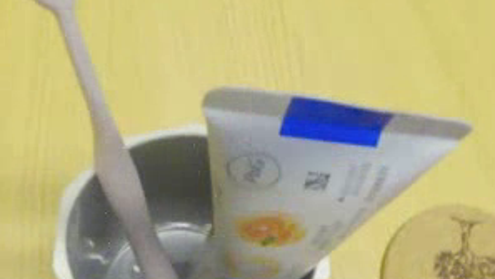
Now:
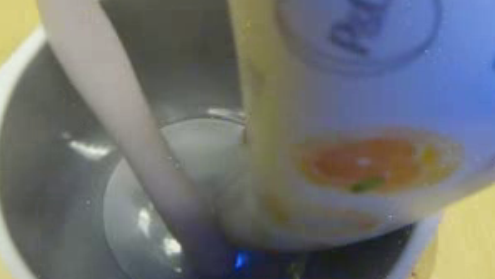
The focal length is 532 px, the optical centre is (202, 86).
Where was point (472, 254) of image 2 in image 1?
out of view
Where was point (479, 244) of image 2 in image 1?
out of view
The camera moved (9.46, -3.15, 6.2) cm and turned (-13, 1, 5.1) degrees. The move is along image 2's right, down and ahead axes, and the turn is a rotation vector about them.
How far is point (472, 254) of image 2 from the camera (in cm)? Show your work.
Match in image 1: out of view, so can't triangulate
Estimated depth ≈ 21.3 cm
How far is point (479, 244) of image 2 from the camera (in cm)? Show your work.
Match in image 1: out of view, so can't triangulate
Estimated depth ≈ 21.5 cm
